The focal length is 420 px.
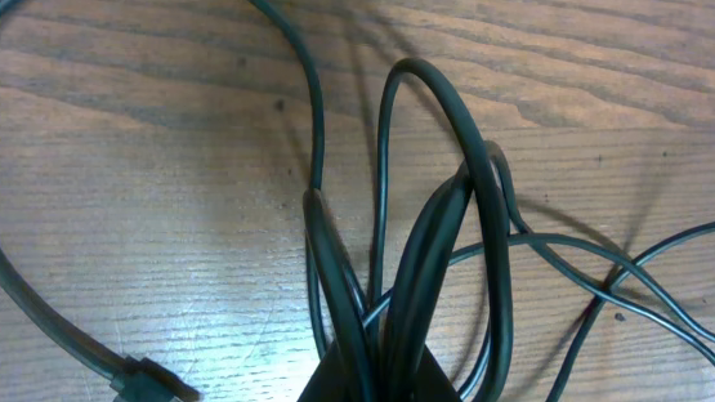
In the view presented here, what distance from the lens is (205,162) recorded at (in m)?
0.181

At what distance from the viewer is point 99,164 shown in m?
0.173

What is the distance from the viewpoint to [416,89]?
19.8cm

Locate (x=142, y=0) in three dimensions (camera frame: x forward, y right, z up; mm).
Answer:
(174, -89, 83)

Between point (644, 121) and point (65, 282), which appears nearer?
point (65, 282)

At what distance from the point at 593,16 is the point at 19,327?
11.91 inches

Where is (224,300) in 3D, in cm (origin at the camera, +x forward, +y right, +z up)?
(18.4, -5.7, -4.3)

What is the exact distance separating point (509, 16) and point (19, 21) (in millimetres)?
213

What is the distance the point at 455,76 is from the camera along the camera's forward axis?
20.1cm

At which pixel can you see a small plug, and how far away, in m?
[153,393], 0.170 m

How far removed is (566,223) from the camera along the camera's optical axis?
216 mm

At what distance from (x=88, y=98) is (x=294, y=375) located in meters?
0.146

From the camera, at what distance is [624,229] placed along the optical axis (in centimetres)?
22.3

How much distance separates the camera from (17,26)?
0.544 ft

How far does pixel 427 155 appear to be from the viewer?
0.200 meters

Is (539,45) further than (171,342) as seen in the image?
Yes

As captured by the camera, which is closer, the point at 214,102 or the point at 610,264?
the point at 214,102

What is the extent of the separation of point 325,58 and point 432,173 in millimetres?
73
